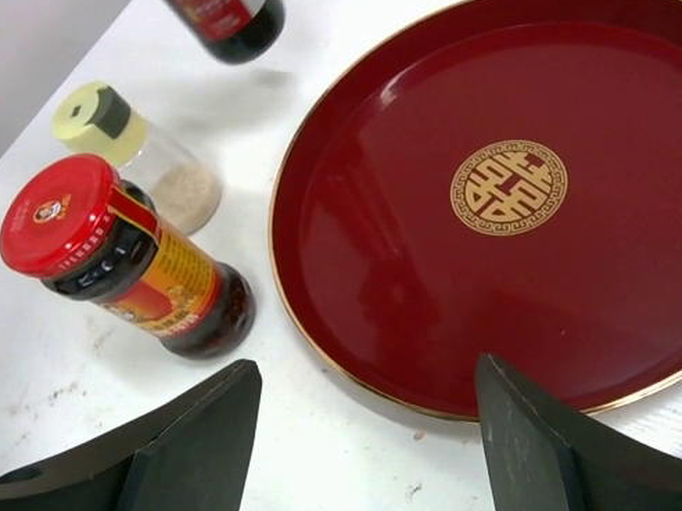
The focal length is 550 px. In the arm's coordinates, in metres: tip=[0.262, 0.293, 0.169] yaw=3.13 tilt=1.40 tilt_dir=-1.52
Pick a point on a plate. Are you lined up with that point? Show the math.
Plate: at (559, 179)
Spot straight below the gripper: (473, 474)
Error right in the image ≈ 0.069 m
Error up in the image ≈ 0.164 m
Image right, in the arm's axes = (cos(yaw), sin(yaw)) = (cos(3.13), sin(3.13)) = (-1.000, 0.012)
Image up, in the arm's axes = (-sin(yaw), cos(yaw)) = (-0.012, -1.000)
Move = error right · image right + error up · image up = 0.069 · (-1.000, 0.012) + 0.164 · (-0.012, -1.000) = (-0.071, -0.163) m
Goal = tip + move = (0.262, 0.293) + (-0.071, -0.163) = (0.191, 0.130) m
Distance to move = √((-0.071)² + (-0.163)²) = 0.178 m
Lined up (within 0.02 m)? 0.178 ≥ 0.02, so no
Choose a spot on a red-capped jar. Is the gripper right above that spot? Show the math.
Red-capped jar: at (82, 230)
Spot straight below the gripper: (473, 474)
Error right in the image ≈ -0.138 m
Error up in the image ≈ 0.088 m
Image right, in the arm's axes = (cos(yaw), sin(yaw)) = (cos(3.13), sin(3.13)) = (-1.000, 0.012)
Image up, in the arm's axes = (-sin(yaw), cos(yaw)) = (-0.012, -1.000)
Move = error right · image right + error up · image up = -0.138 · (-1.000, 0.012) + 0.088 · (-0.012, -1.000) = (0.137, -0.090) m
Goal = tip + move = (0.262, 0.293) + (0.137, -0.090) = (0.399, 0.203) m
Distance to move = √(0.137² + (-0.090)²) = 0.164 m
Lined up (within 0.02 m)? 0.164 ≥ 0.02, so no
